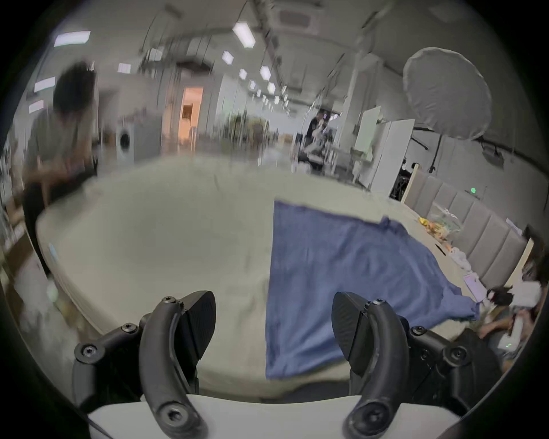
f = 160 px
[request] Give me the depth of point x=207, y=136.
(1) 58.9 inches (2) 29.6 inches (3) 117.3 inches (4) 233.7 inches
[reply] (4) 233.7 inches
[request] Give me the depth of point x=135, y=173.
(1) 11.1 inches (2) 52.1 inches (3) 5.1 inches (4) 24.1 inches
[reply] (4) 24.1 inches
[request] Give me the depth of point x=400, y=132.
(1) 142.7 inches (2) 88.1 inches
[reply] (2) 88.1 inches
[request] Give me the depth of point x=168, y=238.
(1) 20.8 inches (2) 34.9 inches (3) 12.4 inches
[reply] (3) 12.4 inches
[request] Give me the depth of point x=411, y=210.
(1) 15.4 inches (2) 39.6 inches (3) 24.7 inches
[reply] (2) 39.6 inches
